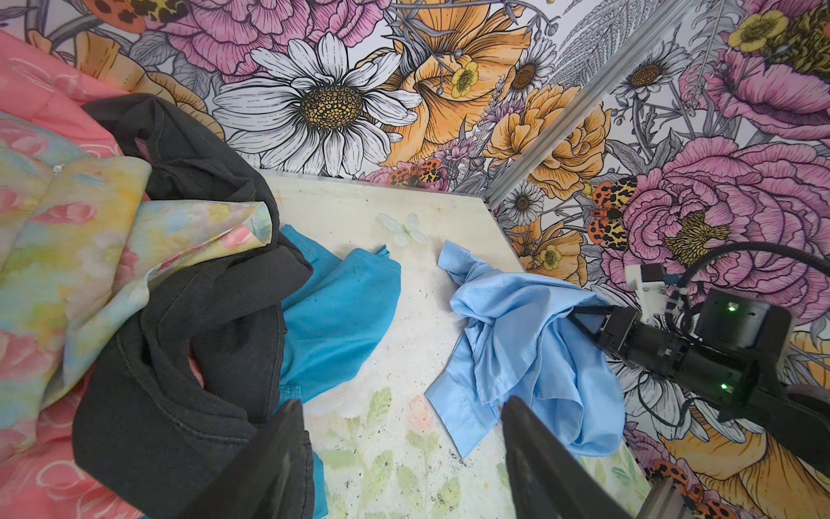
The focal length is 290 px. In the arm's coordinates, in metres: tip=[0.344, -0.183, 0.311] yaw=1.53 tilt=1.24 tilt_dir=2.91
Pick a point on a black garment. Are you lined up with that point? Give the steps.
Black garment: at (202, 315)
Going straight down, the gripper lands at: (260, 494)
Gap right in the image ≈ -0.091 m
Gap up in the image ≈ 0.093 m
Image right, in the arm's axes = (cos(yaw), sin(yaw)) = (cos(1.53), sin(1.53)) = (0.041, 0.999)
Image up, in the arm's axes = (-sin(yaw), cos(yaw)) = (-0.999, 0.041)
Move = gap right * image right + gap up * image up = -0.091 * (0.041, 0.999) + 0.093 * (-0.999, 0.041) = (-0.097, -0.087) m
New position = tip + move = (0.344, -0.183) + (-0.097, -0.087) = (0.247, -0.270) m
Length of the move = sqrt((-0.097)^2 + (-0.087)^2) = 0.130 m
Lined up (within 0.02 m)? 0.130 >= 0.02, so no
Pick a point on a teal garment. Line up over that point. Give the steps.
Teal garment: at (342, 315)
Going straight down, the gripper lands at: (260, 494)
Gap right in the image ≈ 0.048 m
Gap up in the image ≈ 0.182 m
Image right, in the arm's axes = (cos(yaw), sin(yaw)) = (cos(1.53), sin(1.53)) = (0.041, 0.999)
Image up, in the arm's axes = (-sin(yaw), cos(yaw)) = (-0.999, 0.041)
Move = gap right * image right + gap up * image up = 0.048 * (0.041, 0.999) + 0.182 * (-0.999, 0.041) = (-0.180, 0.055) m
New position = tip + move = (0.344, -0.183) + (-0.180, 0.055) = (0.164, -0.128) m
Length of the move = sqrt((-0.180)^2 + 0.055^2) = 0.188 m
Lined up before moving (within 0.02 m)? 0.188 >= 0.02, so no
